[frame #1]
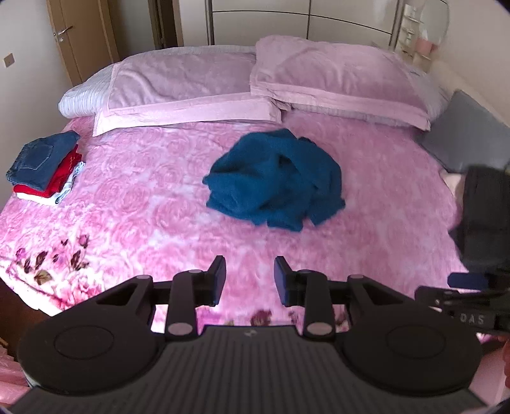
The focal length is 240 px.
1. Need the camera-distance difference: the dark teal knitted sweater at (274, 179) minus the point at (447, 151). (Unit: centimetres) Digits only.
-14.9
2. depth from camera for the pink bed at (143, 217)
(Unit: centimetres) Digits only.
58.2
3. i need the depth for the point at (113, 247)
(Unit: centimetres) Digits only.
51.8
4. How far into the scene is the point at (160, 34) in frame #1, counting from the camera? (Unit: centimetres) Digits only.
265.5
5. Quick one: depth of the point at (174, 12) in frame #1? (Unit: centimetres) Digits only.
156.5
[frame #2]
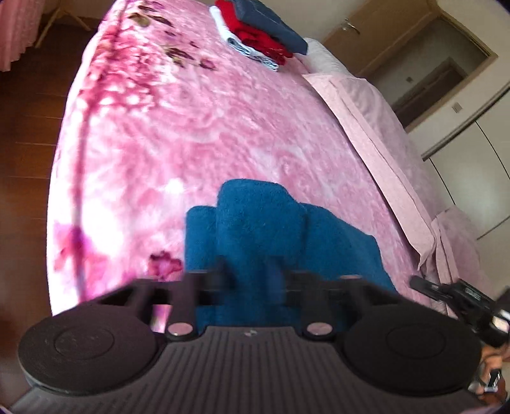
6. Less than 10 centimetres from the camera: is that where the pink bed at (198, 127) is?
no
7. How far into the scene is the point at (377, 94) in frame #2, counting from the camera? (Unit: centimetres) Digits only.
70.1
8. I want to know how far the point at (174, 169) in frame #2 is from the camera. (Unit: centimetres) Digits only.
23.0
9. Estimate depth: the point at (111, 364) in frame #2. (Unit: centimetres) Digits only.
4.1
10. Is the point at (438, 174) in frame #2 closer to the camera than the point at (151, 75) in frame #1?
no
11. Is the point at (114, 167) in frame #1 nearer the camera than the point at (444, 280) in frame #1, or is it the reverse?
point at (444, 280) in frame #1
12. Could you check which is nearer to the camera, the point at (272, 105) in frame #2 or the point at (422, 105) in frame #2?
point at (272, 105) in frame #2
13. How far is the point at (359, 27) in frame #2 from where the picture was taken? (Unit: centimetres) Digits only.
151.6
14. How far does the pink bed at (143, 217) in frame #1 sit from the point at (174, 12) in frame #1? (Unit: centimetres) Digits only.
207.3
